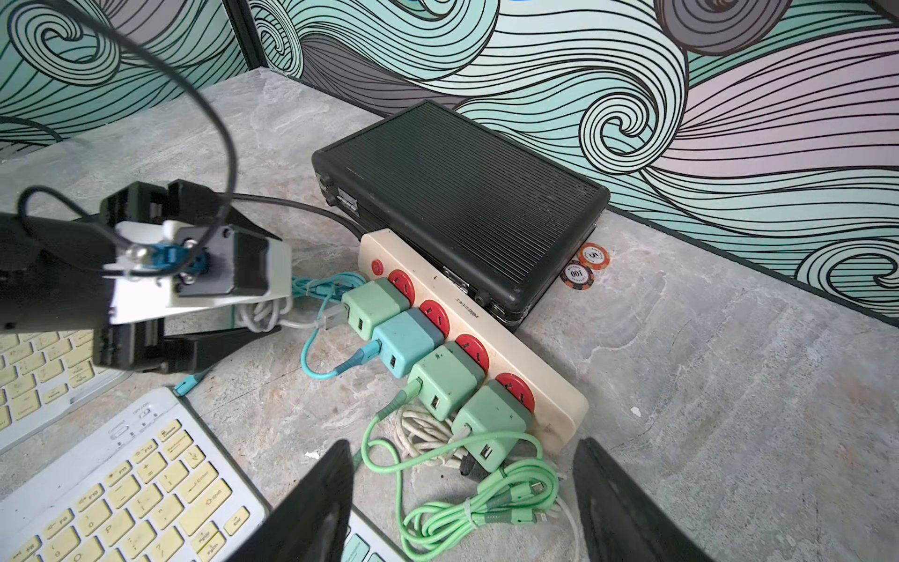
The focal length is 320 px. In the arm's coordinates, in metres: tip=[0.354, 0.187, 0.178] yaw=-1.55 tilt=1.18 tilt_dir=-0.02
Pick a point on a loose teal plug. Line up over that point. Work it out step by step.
Loose teal plug: at (188, 385)
Spot straight below the gripper: (436, 517)
Error right in the image ≈ -0.207 m
Error up in the image ≈ 0.081 m
Image right, in the arm's axes = (cos(yaw), sin(yaw)) = (cos(-1.55), sin(-1.55)) = (0.021, -1.000)
Image up, in the arm's axes = (-sin(yaw), cos(yaw)) = (1.000, 0.021)
Move = error right × image right + error up × image up = -0.207 × (0.021, -1.000) + 0.081 × (1.000, 0.021) = (0.077, 0.209) m
New position = tip + move = (0.354, 0.187) + (0.077, 0.209) = (0.431, 0.396) m
Length of the move = √(0.077² + 0.209²) = 0.223 m
Lined up already (within 0.02 m)? 0.223 ≥ 0.02, so no
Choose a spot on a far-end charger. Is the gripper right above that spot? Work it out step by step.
Far-end charger: at (490, 417)
Spot straight below the gripper: (436, 517)
Error right in the image ≈ 0.034 m
Error up in the image ≈ 0.051 m
Image right, in the arm's axes = (cos(yaw), sin(yaw)) = (cos(-1.55), sin(-1.55)) = (0.021, -1.000)
Image up, in the arm's axes = (-sin(yaw), cos(yaw)) = (1.000, 0.021)
Move = error right × image right + error up × image up = 0.034 × (0.021, -1.000) + 0.051 × (1.000, 0.021) = (0.052, -0.033) m
New position = tip + move = (0.354, 0.187) + (0.052, -0.033) = (0.406, 0.154) m
Length of the move = √(0.052² + (-0.033)²) = 0.062 m
Lined up (within 0.02 m)? 0.062 ≥ 0.02, so no
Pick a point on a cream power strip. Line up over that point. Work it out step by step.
Cream power strip: at (548, 389)
Spot straight below the gripper: (436, 517)
Error right in the image ≈ 0.081 m
Error up in the image ≈ 0.073 m
Image right, in the arm's axes = (cos(yaw), sin(yaw)) = (cos(-1.55), sin(-1.55)) = (0.021, -1.000)
Image up, in the arm's axes = (-sin(yaw), cos(yaw)) = (1.000, 0.021)
Move = error right × image right + error up × image up = 0.081 × (0.021, -1.000) + 0.073 × (1.000, 0.021) = (0.075, -0.079) m
New position = tip + move = (0.354, 0.187) + (0.075, -0.079) = (0.429, 0.108) m
Length of the move = √(0.075² + (-0.079)²) = 0.109 m
Lined up already (within 0.02 m)? 0.109 ≥ 0.02, so no
